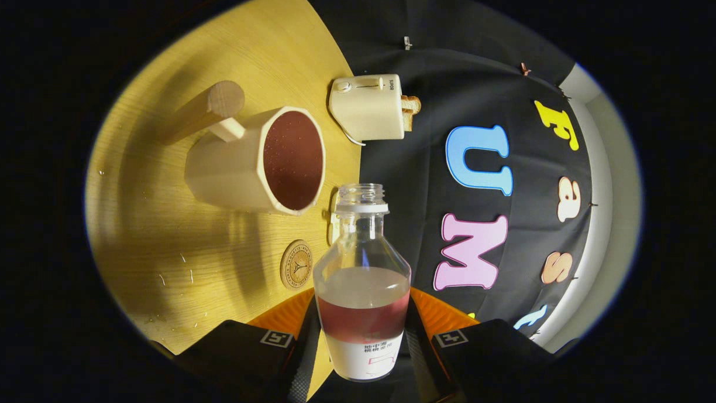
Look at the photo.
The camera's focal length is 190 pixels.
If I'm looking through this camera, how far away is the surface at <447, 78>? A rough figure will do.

68 cm

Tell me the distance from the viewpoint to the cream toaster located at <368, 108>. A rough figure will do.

36 cm

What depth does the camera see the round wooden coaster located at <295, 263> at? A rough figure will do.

26 cm

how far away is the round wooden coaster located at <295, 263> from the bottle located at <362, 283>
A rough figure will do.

20 cm

